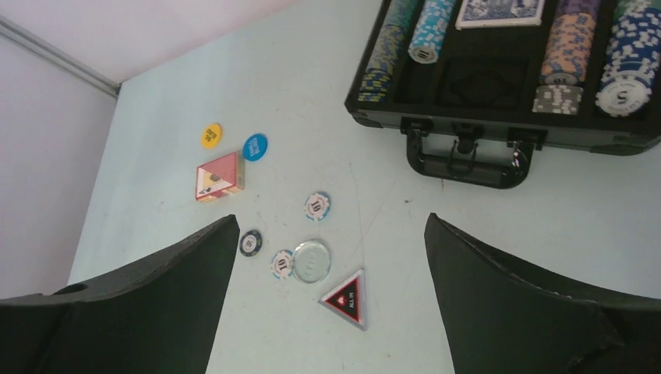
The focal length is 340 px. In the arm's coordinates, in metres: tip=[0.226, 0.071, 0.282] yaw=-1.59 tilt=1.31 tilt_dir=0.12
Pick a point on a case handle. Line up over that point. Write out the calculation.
Case handle: pixel (485, 174)
Going straight down, the gripper lands at: (444, 284)
Error right in the picture ≈ 0.062 m
Error up in the picture ≈ 0.112 m
Picture right, in the arm's axes = (cos(yaw), sin(yaw)) = (cos(-1.59), sin(-1.59)) = (-0.019, -1.000)
Picture up, in the arm's axes = (-sin(yaw), cos(yaw)) = (1.000, -0.019)
Move = error right * picture right + error up * picture up = 0.062 * (-0.019, -1.000) + 0.112 * (1.000, -0.019) = (0.111, -0.064) m
Target = tip + move = (0.226, 0.071) + (0.111, -0.064) = (0.337, 0.007) m
Distance to move = sqrt(0.111^2 + (-0.064)^2) = 0.128 m
Lined up before the move (within 0.02 m)? 0.128 >= 0.02, so no
